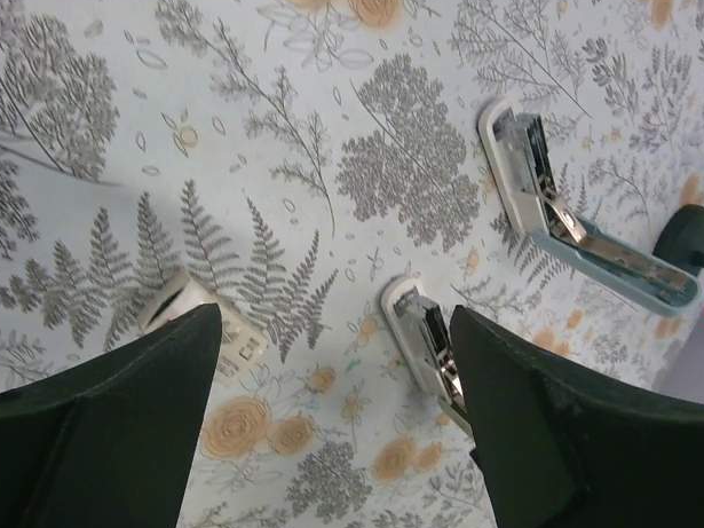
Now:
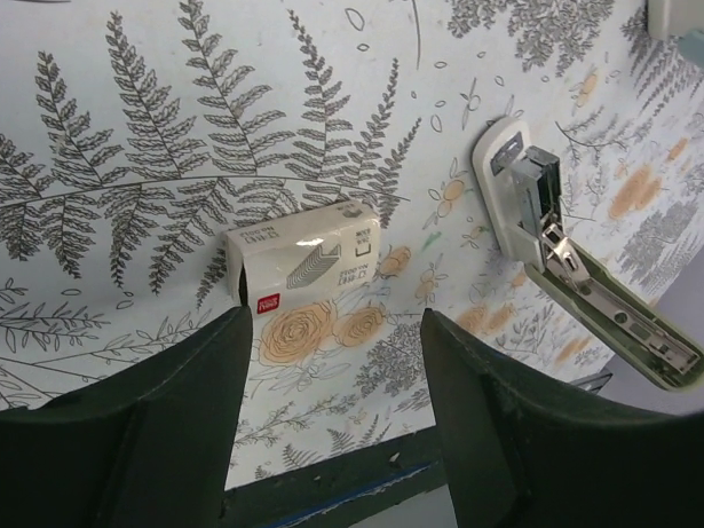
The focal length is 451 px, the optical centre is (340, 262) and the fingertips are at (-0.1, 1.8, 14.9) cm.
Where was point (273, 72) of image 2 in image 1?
[233, 230]
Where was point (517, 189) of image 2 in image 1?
[417, 329]
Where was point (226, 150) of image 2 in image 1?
[197, 274]
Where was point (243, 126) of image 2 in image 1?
[210, 260]
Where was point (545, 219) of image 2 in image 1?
[443, 354]
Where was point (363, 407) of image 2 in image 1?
out of view
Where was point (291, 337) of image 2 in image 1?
[230, 432]
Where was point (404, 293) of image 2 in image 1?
[331, 410]
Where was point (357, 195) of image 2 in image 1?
[289, 319]
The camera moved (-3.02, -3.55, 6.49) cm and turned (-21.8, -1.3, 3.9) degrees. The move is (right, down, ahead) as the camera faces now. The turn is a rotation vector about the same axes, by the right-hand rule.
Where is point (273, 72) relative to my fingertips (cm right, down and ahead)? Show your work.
Match in image 1: (233, 230)
Lens distortion: small
Corrected for the turn = (233, 230) rotated by (21.8, 1.3, -3.9) degrees = (225, 53)
Shift in x = 225 − 273 = -48 px
Pixels from centre = 225 − 340 = -115 px
Depth = (focal length × move right − pixels from centre × move ahead) / shift = (451 × (-3.02) − (-115) × 6.49) / (-48) = (-1362.02 − (-746.35)) / (-48) = -615.67 / (-48) = 12.8 cm
Right of the camera = (x − centre x) × depth / focal length = (273 − 340) × 12.8 / 451 = -1.9 cm
Down from the camera = (y − centre y) × depth / focal length = (72 − 262) × 12.8 / 451 = -5.4 cm
From the fingertips = (right, down, depth) − fingertips = (-1.9, -5.4, 12.8) − (-0.1, 1.8, 14.9) = (-1.8, -7.2, -2.1) cm
Between the fingers? no
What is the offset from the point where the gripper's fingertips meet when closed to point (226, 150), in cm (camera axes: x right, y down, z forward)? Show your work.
Match in image 1: (197, 274)
Lens distortion: small
Corrected for the turn = (197, 274) rotated by (21.8, 1.3, -3.9) degrees = (195, 106)
Shift in y = 106 − 150 = -44 px
Pixels from centre = 106 − 262 = -156 px
Depth = (focal length × move down − pixels from centre × move ahead) / shift = (451 × (-3.55) − (-156) × 6.49) / (-44) = (-1601.05 − (-1012.44)) / (-44) = -588.61 / (-44) = 13.4 cm
Right of the camera = (x − centre x) × depth / focal length = (226 − 340) × 13.4 / 451 = -3.4 cm
Down from the camera = (y − centre y) × depth / focal length = (150 − 262) × 13.4 / 451 = -3.3 cm
From the fingertips = (right, down, depth) − fingertips = (-3.4, -3.3, 13.4) − (-0.1, 1.8, 14.9) = (-3.3, -5.1, -1.5) cm
Between the fingers? no
